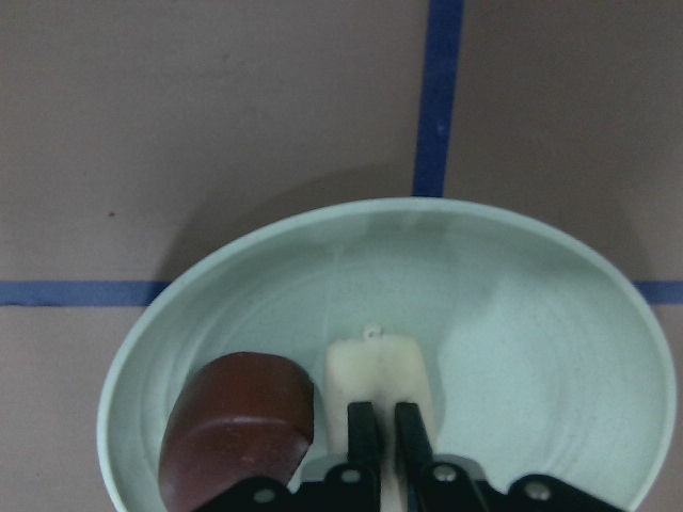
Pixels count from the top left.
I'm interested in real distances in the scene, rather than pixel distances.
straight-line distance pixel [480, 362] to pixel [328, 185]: 8.8cm
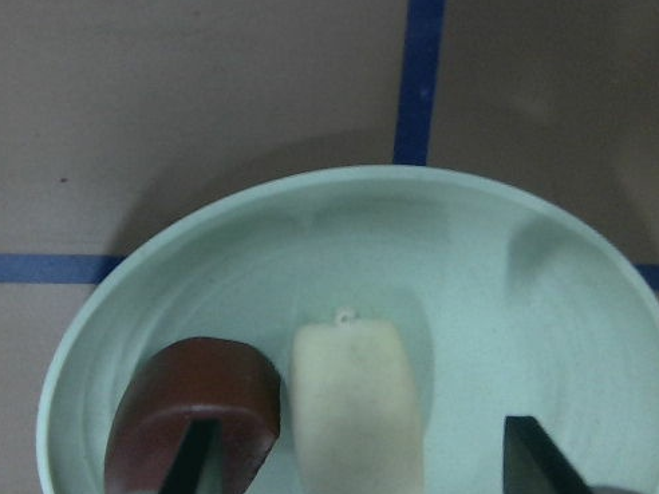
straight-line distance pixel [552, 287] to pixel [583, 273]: 1.4cm
